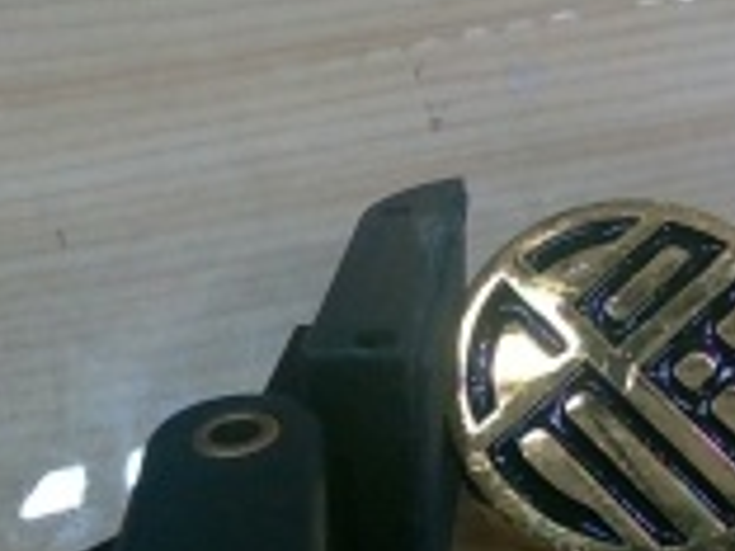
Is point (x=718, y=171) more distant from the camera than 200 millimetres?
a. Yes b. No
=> b
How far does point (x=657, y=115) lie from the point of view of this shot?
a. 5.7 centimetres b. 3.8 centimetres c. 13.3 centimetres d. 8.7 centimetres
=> c
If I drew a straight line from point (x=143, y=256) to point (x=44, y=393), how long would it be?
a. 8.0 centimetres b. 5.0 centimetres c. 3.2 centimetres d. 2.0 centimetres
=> d
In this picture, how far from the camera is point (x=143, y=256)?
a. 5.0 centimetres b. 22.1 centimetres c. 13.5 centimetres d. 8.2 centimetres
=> c
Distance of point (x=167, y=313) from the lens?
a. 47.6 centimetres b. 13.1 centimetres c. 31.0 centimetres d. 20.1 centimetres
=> b
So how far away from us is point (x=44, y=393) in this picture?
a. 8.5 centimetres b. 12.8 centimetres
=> b
